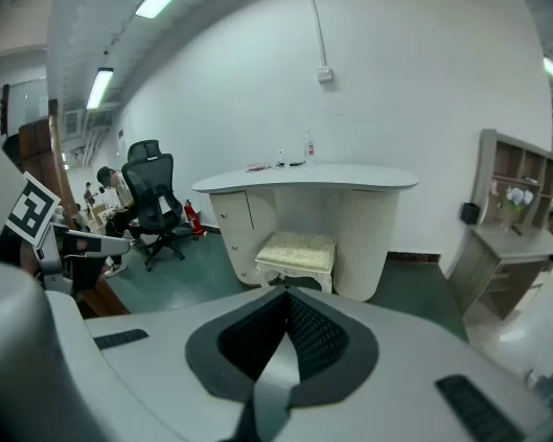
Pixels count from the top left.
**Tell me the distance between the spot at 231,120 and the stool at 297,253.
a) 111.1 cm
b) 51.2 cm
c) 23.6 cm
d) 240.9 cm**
a

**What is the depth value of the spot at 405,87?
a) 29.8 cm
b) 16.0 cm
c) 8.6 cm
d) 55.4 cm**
d

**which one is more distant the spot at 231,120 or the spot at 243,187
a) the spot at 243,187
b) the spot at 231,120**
b

